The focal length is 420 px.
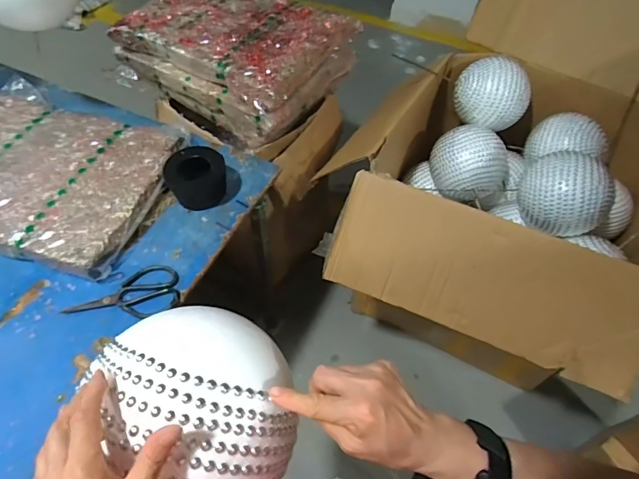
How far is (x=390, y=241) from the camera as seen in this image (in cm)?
92.4

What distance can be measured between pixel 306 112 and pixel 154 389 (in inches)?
36.07

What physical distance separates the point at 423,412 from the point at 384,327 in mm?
1167

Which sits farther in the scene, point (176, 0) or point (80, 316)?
point (176, 0)

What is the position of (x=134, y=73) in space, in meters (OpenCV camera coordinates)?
(-0.507, -0.458, 1.144)

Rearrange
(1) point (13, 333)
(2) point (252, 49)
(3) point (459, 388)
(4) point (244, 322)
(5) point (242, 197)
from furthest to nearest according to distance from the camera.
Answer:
(3) point (459, 388), (2) point (252, 49), (5) point (242, 197), (1) point (13, 333), (4) point (244, 322)

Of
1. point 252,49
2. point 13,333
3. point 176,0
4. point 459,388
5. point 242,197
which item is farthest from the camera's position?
point 459,388

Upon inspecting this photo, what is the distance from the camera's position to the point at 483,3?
3.889 feet

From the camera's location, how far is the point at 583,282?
841mm

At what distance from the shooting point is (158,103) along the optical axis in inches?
45.62

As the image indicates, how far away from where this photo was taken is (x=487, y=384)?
1.436m

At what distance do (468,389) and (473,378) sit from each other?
4.6 cm

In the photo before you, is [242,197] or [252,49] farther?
[252,49]

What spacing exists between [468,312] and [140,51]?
1.035 meters

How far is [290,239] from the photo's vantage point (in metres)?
1.468

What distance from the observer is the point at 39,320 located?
0.732 m

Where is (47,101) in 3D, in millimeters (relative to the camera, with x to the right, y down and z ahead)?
(-666, -339, 1027)

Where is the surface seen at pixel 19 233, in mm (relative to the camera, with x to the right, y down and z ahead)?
(-539, -12, 769)

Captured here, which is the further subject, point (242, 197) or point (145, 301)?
point (242, 197)

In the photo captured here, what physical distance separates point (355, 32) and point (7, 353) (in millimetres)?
1042

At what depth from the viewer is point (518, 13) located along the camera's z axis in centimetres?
118.0

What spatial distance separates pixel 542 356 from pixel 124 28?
1.261m

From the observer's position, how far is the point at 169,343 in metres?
0.349
